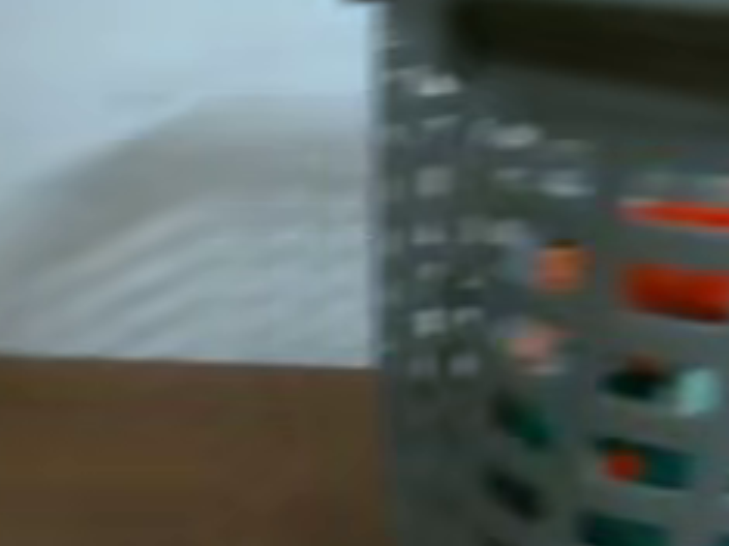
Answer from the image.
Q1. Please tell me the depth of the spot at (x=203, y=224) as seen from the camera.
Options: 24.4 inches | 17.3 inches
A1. 24.4 inches

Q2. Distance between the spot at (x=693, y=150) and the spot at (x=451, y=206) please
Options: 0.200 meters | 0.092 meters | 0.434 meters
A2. 0.092 meters

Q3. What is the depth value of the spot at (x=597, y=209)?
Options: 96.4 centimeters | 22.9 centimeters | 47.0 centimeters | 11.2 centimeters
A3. 22.9 centimeters

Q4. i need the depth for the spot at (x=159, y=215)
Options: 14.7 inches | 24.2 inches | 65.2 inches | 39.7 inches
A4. 24.2 inches

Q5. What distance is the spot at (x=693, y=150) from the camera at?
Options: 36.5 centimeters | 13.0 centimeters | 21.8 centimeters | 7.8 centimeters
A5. 21.8 centimeters

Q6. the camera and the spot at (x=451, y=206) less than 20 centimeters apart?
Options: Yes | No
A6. No

